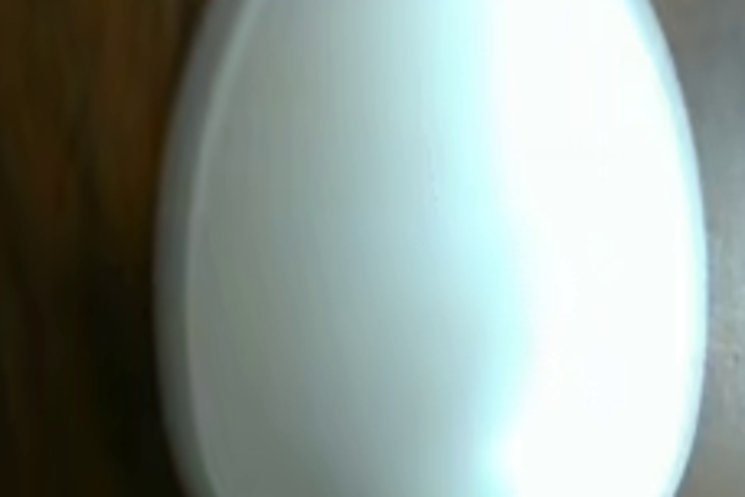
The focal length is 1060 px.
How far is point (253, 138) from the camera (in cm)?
7.1
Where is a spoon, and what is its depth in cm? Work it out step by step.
Pixel: (432, 286)
Edges: (165, 389), (697, 389)
Apparent size = 697 − 165 = 532 px
True size ≈ 4.0 cm
Distance = focal length × true size / apparent size = 1060 × 4.0 / 532 = 8.0 cm
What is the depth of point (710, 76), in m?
0.072
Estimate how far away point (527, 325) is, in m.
0.076
